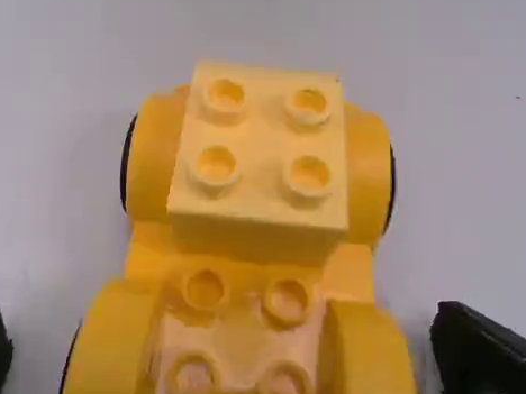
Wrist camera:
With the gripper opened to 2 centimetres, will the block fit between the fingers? No
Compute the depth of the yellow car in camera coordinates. 6.7 centimetres
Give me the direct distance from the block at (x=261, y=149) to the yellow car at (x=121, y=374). 4.5 centimetres
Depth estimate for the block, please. 8.3 centimetres
